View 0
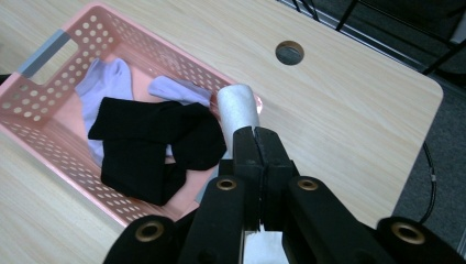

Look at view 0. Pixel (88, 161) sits 35.3 centimetres from the camera.
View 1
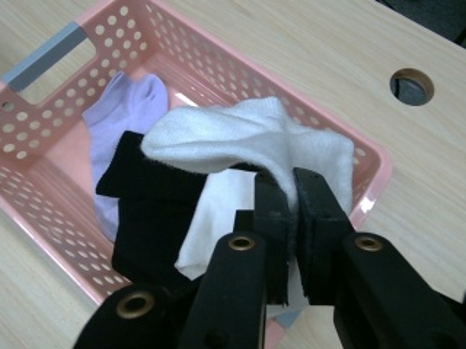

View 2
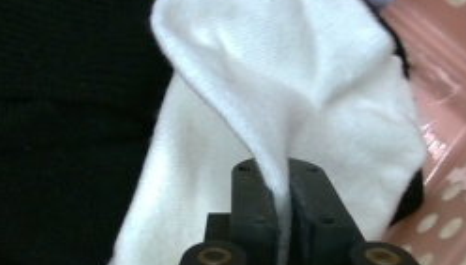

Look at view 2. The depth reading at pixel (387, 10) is 17.6 centimetres.
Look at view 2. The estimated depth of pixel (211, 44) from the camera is 10.3 centimetres.
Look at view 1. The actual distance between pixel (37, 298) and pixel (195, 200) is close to 16.9 centimetres.
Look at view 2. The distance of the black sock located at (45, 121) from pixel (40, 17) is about 4.7 centimetres.
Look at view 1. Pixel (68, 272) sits 21.8 centimetres from the camera.
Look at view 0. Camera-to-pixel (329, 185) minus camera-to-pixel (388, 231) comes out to 29.0 centimetres.
